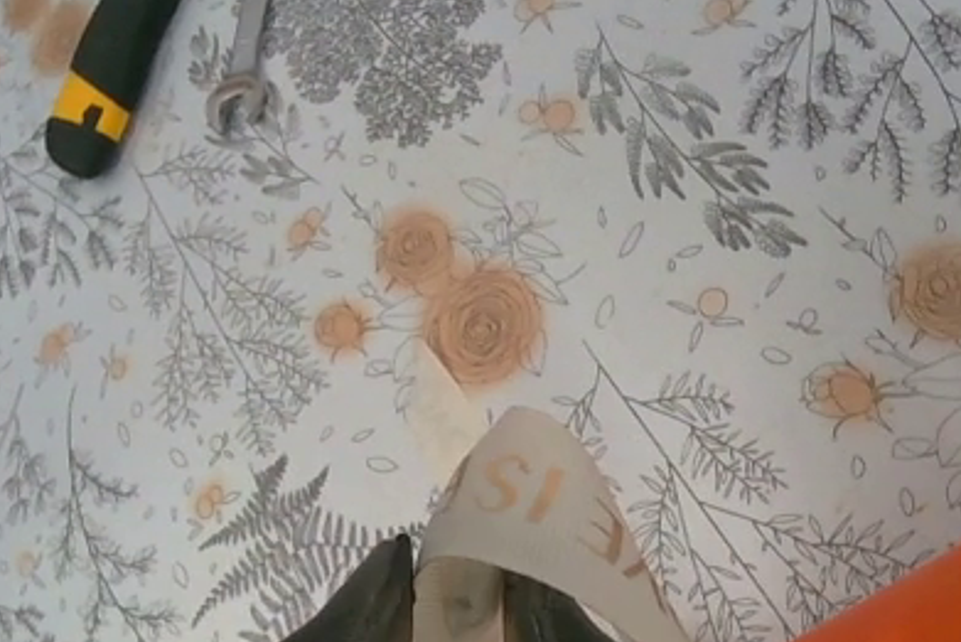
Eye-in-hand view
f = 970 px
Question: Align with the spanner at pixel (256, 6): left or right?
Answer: Left

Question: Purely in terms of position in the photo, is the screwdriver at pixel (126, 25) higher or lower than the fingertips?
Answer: Higher

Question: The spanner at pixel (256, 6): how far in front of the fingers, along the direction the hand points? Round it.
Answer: Around 13 inches

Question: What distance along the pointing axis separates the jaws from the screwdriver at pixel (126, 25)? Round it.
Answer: Around 13 inches

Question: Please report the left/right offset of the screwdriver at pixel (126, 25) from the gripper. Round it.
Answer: 6 inches to the left

